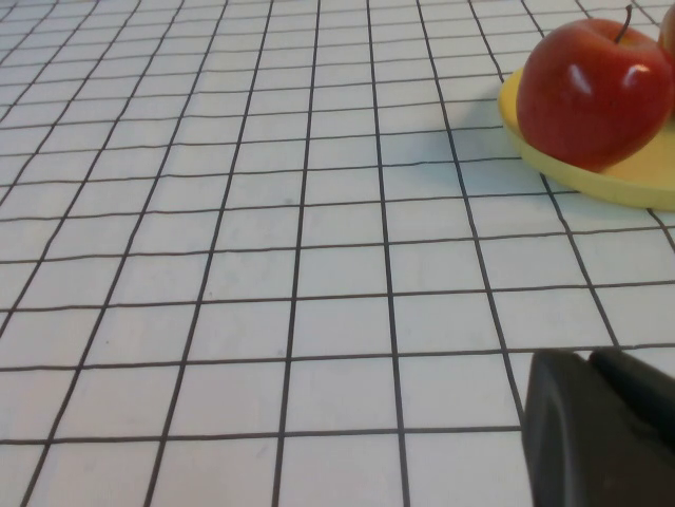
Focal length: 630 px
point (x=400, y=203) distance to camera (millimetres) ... 371
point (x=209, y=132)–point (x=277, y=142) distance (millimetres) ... 52
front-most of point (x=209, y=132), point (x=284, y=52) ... point (x=209, y=132)
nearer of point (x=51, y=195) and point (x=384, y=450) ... point (x=384, y=450)
